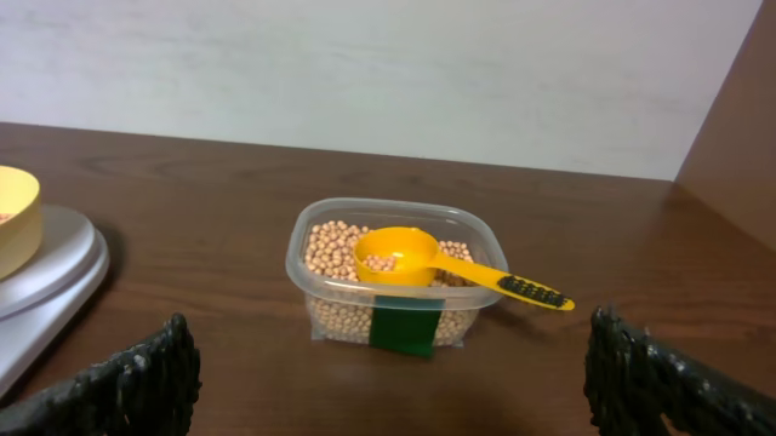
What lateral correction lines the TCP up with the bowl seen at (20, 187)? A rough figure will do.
11 inches left
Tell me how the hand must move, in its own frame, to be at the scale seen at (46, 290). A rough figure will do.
9 inches left, 4 inches down, 6 inches forward
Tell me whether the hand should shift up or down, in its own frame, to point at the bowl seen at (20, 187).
Down
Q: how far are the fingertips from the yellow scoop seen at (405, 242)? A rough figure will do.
9 inches
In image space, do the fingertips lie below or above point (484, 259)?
Below
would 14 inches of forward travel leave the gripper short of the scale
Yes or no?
No
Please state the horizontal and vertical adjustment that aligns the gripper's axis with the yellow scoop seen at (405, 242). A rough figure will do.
1 inch right and 3 inches down
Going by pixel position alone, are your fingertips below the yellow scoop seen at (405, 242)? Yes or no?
Yes
